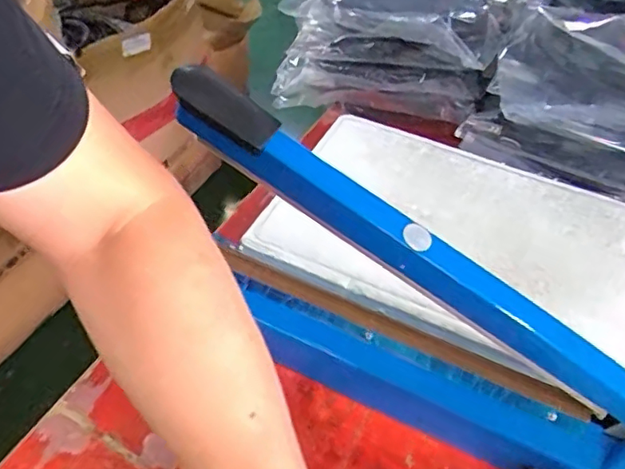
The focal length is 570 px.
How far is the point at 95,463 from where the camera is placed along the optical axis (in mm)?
533

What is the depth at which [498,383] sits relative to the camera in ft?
1.637

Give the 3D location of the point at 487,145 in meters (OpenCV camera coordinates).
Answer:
(0.241, -0.122, 0.766)

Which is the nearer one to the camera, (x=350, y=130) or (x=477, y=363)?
(x=477, y=363)

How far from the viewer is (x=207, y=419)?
0.314 meters

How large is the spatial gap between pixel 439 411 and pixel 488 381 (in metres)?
0.054

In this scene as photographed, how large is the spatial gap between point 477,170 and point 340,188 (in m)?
0.351

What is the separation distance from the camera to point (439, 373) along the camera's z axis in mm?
515

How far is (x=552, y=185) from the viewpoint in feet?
2.346

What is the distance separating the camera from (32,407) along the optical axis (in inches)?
43.41

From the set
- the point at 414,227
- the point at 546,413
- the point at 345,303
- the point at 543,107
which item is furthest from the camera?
the point at 543,107

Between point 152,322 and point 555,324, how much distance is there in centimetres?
30.3

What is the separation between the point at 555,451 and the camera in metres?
0.480

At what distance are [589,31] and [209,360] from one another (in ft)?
2.394

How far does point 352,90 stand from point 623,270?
1.526ft

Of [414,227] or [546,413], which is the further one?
[546,413]

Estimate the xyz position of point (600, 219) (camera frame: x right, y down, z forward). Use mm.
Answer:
(348, -18, 671)

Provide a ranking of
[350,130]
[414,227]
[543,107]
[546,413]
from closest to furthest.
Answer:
1. [414,227]
2. [546,413]
3. [543,107]
4. [350,130]

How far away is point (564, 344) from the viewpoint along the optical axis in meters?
0.435

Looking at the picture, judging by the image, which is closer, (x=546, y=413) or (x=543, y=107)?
(x=546, y=413)

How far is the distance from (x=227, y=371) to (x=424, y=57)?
2.002ft

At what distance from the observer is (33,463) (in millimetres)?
534

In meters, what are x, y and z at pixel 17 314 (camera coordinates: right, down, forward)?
(-0.556, 0.150, 1.098)
